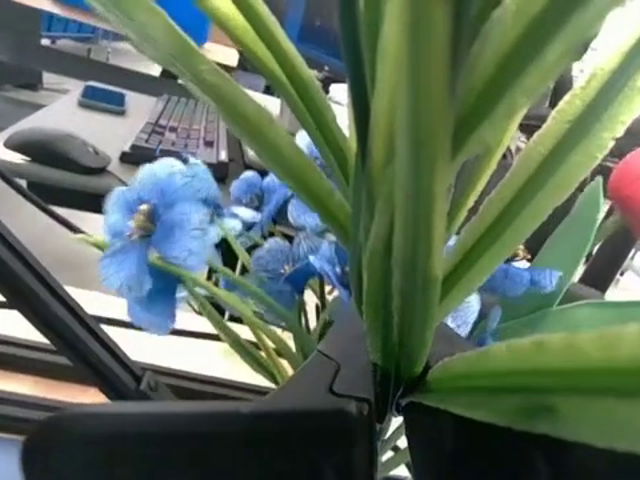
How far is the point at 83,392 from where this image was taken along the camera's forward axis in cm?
34.7

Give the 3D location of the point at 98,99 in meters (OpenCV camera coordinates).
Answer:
(-0.445, -0.283, 0.881)

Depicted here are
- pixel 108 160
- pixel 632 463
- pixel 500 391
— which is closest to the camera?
pixel 632 463

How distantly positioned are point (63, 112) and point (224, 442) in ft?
2.900

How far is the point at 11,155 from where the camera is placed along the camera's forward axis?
549mm

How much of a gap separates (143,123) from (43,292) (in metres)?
0.633

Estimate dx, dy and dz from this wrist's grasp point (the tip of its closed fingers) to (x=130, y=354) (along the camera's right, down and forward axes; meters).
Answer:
(-0.188, 0.084, 0.288)

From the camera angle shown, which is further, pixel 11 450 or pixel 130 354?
pixel 130 354

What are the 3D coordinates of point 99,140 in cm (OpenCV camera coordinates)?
(-34.2, -15.4, 68.2)

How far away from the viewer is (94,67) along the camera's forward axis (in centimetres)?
223.6

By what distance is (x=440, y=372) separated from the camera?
0.070 m

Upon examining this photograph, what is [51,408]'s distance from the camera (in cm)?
32.3

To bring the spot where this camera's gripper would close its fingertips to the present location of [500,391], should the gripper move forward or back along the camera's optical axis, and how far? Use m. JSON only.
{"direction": "back", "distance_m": 0.050}

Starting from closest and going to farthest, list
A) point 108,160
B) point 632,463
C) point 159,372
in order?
point 632,463
point 159,372
point 108,160

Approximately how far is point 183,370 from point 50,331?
0.441 ft

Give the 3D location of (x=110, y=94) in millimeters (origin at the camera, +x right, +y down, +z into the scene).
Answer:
(-454, -317, 950)

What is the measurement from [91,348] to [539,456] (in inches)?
11.91

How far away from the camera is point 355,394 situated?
60mm

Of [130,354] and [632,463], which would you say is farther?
[130,354]

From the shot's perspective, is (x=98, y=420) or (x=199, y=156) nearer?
(x=98, y=420)

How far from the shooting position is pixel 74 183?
0.561 meters

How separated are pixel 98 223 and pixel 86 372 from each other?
1.167 feet

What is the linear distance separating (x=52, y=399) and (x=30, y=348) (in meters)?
0.059

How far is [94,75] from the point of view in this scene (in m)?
2.254

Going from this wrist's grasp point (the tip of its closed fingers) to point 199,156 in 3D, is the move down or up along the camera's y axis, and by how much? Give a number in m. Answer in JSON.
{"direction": "up", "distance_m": 0.148}

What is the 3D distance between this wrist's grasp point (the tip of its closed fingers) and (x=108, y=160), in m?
0.584

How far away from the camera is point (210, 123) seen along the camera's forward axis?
851 mm
